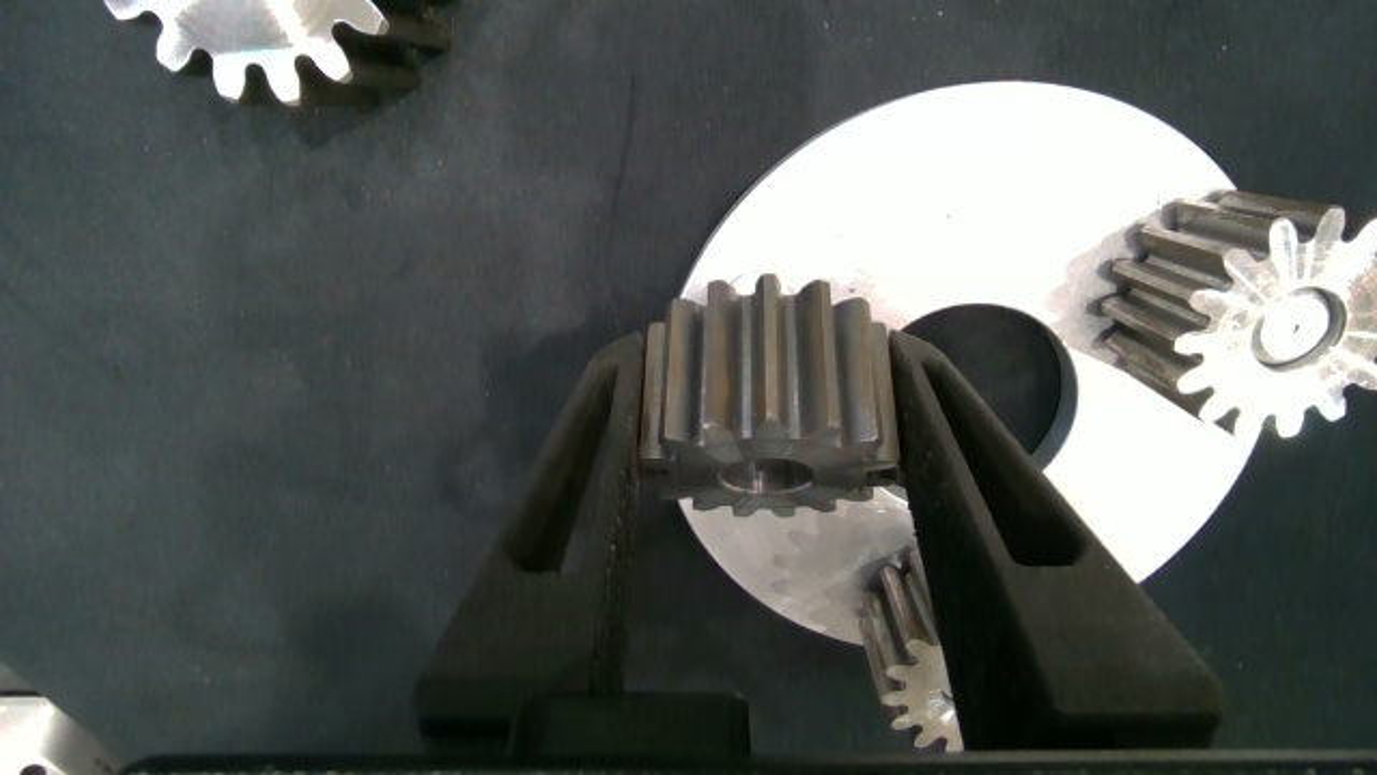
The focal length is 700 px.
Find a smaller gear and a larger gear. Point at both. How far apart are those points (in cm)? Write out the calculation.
Smaller gear: at (906, 657), depth ≈ 15.0 cm
Larger gear: at (1240, 311), depth ≈ 12.6 cm
Offset across the image ≈ 9.0 cm
Depth offset = 15.0 - 12.6 = 2.4 cm
Distance = √(offset across the image² + depth offset²) = √(9.0² + 2.4²) = 9.3 cm
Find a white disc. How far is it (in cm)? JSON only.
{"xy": [962, 201], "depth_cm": 14.0}
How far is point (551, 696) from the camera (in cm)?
6.0
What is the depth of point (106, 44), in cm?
14.1
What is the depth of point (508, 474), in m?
0.175
